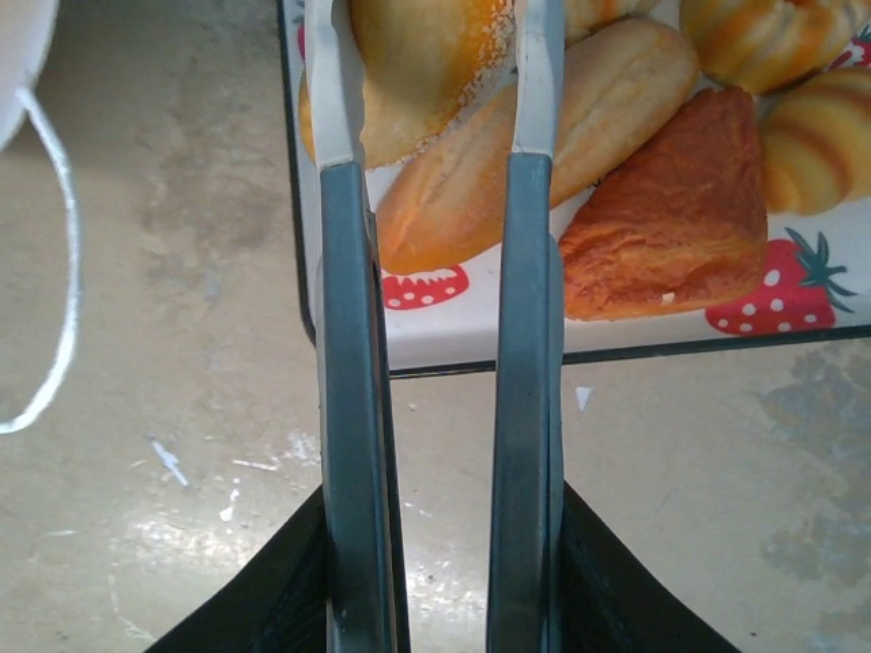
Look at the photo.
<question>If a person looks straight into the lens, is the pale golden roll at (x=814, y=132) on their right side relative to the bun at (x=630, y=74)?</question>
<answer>no</answer>
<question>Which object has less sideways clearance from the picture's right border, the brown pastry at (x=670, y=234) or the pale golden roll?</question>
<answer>the pale golden roll</answer>
